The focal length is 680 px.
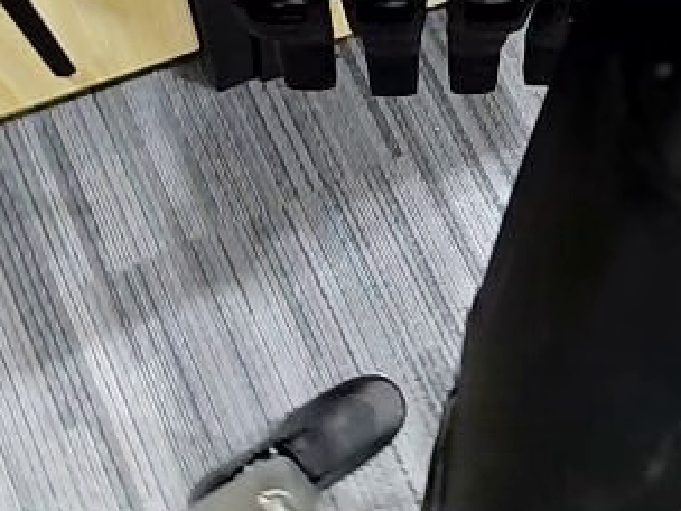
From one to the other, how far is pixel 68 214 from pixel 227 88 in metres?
0.18

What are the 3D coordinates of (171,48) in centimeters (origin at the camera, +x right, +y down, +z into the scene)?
(-13.8, -17.2, 57.2)

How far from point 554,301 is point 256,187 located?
60.8cm

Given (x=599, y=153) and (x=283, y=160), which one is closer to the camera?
(x=599, y=153)

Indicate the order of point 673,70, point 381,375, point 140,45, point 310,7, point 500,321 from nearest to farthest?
point 673,70 → point 500,321 → point 310,7 → point 140,45 → point 381,375

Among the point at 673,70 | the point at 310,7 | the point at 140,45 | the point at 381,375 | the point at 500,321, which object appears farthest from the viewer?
the point at 381,375

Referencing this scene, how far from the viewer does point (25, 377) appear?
2.089 feet

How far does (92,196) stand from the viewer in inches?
25.94

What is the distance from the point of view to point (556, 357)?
0.224 feet

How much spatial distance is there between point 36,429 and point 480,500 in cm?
61.5

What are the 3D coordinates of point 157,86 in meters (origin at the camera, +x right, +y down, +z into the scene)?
(-0.173, -0.164, 0.675)

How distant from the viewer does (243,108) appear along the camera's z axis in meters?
0.67

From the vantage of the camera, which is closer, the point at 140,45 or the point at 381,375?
the point at 140,45

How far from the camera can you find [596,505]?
0.246 ft

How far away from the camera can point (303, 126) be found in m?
0.67

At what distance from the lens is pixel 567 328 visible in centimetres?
6.6

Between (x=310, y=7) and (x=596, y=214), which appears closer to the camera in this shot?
(x=596, y=214)

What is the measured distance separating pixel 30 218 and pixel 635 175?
2.199 feet

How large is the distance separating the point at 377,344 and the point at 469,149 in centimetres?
21.3

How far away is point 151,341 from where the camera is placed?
640 millimetres

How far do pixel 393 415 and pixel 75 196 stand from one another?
34.9 centimetres

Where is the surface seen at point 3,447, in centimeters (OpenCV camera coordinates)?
(-27.0, 15.3, 62.9)

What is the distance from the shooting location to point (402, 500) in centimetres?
62.2
